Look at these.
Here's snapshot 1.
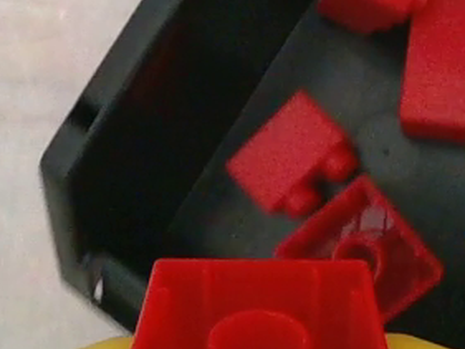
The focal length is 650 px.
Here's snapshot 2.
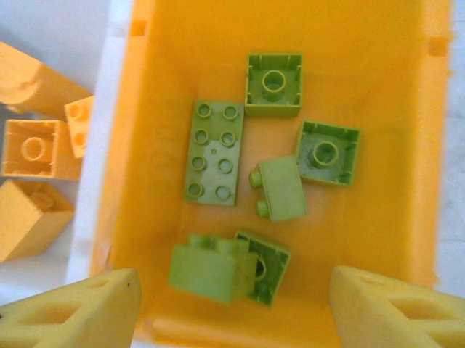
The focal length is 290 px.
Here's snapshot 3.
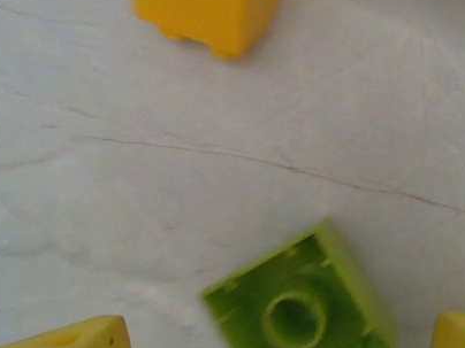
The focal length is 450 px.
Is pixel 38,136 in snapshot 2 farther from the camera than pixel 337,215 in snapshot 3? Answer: yep
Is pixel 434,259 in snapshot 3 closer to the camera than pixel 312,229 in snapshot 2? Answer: yep
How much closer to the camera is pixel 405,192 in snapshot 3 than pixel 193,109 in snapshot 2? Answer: 6.7 centimeters
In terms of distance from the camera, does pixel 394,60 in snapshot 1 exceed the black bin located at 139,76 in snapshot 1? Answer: yep
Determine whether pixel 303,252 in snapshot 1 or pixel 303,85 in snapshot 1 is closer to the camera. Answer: pixel 303,252 in snapshot 1
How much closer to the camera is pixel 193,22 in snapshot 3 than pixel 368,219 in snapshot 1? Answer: 6.5 centimeters
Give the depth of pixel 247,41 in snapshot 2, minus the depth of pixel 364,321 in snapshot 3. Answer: 5.6 centimeters
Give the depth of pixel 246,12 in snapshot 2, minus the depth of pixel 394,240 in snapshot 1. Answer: -4.3 centimeters
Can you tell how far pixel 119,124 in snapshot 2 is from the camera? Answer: ~11.1 centimeters
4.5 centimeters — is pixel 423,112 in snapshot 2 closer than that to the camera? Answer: nope
